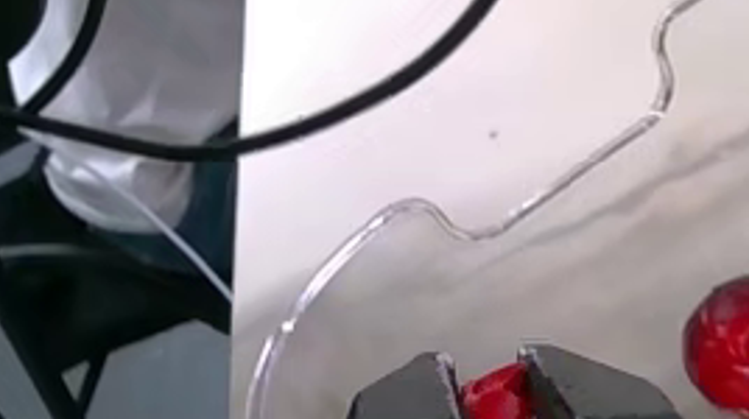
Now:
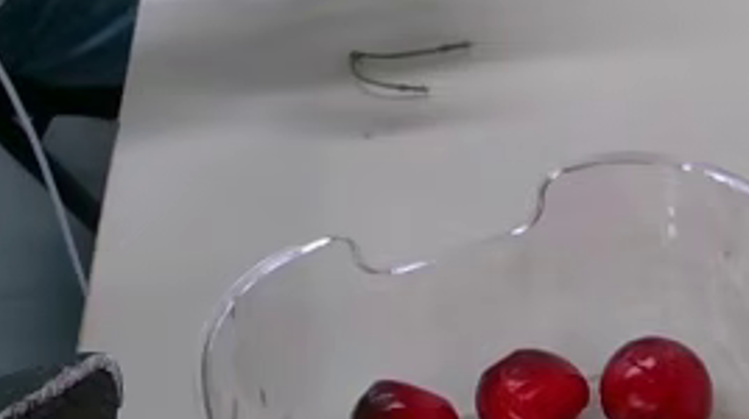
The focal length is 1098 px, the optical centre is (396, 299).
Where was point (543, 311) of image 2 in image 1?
out of view
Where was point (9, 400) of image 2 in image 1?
on the gripper
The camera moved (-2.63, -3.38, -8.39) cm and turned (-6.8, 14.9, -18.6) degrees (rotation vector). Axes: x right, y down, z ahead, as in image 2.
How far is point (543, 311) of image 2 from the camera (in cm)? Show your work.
Match in image 1: out of view, so can't triangulate
Depth by eye ≈ 36.3 cm
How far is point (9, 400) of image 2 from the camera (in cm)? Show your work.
Match in image 1: it moves with the camera, so can't triangulate
Depth by eye ≈ 8.1 cm
